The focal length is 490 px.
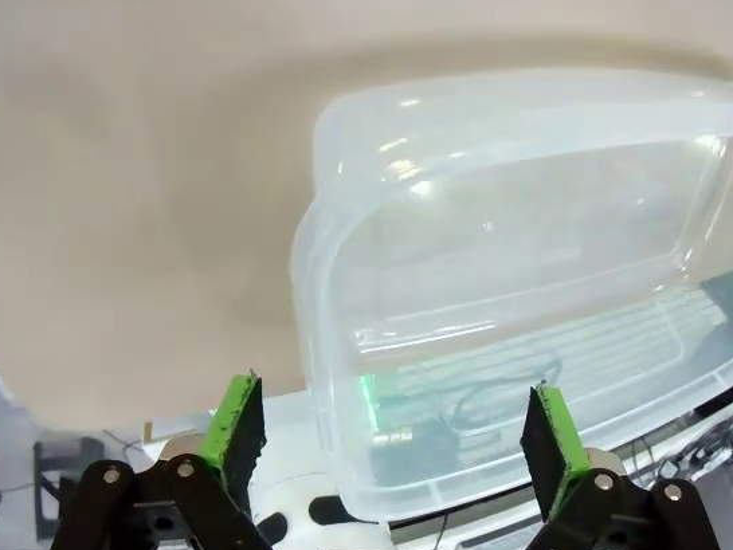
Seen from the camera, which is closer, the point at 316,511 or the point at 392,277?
the point at 392,277

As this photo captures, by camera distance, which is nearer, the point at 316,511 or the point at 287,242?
the point at 287,242

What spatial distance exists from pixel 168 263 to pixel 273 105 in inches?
3.69

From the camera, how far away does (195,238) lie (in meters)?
0.220

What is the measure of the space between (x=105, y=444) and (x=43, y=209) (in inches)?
73.17

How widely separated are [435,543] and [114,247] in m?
0.718

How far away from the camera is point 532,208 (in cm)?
25.8

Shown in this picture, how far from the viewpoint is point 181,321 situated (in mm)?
249

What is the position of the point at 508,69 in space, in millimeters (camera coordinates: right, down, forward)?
(64, -94, 202)

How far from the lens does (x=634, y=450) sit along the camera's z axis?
2.671ft

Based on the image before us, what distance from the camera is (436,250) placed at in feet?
0.856

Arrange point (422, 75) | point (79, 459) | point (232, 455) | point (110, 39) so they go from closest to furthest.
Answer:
point (232, 455)
point (110, 39)
point (422, 75)
point (79, 459)

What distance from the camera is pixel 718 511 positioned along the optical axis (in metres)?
2.212

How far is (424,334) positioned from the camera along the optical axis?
0.303 meters

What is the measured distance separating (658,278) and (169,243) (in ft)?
1.132

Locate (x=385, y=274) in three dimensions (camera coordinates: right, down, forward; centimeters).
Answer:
(1.1, 0.0, 26.3)

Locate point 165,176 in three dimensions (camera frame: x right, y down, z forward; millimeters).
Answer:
(-87, -43, 197)

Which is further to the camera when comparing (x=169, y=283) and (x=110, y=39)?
(x=169, y=283)

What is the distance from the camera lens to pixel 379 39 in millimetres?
181

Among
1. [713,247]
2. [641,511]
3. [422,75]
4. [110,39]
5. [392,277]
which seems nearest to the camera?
[641,511]

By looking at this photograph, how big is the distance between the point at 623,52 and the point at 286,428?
37.8 centimetres

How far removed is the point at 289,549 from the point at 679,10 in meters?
0.437

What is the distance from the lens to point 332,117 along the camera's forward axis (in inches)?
7.74
